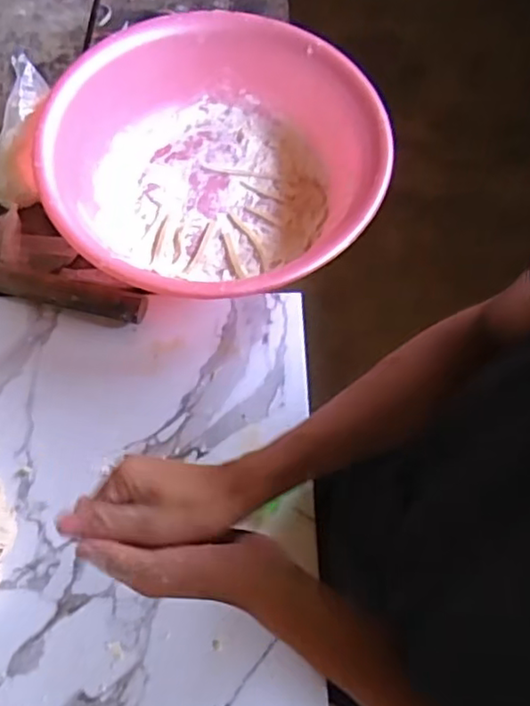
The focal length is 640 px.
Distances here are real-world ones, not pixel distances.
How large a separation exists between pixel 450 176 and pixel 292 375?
1.49 meters

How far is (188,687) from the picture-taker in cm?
62.8

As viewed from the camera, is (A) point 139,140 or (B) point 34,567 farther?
(A) point 139,140

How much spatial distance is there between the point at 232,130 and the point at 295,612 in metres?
0.70

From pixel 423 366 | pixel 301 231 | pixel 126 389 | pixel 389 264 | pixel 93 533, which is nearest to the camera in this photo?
pixel 93 533

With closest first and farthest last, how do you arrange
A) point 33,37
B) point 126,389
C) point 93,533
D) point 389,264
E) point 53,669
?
point 93,533, point 53,669, point 126,389, point 33,37, point 389,264

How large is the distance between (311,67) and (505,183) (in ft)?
4.54

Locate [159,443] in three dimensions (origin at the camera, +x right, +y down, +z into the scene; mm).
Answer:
(-118, 102, 720)

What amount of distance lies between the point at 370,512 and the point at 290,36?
643 mm

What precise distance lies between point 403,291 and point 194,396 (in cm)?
135.8

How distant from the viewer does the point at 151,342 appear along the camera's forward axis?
2.512ft

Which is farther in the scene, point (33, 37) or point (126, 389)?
point (33, 37)

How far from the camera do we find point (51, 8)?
1005 millimetres

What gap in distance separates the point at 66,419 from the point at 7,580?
174mm

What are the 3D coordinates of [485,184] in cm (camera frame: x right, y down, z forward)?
(69.8, -53.3, 204.0)

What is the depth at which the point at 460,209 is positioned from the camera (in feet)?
6.65

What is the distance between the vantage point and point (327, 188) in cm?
86.9

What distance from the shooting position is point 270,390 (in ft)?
2.44

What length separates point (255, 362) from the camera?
76.2 centimetres

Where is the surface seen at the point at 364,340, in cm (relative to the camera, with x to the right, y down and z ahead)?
(26.8, -3.4, 173.8)

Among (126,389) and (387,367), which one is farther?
(126,389)

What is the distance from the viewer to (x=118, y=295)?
0.75m

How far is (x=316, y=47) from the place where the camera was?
845mm
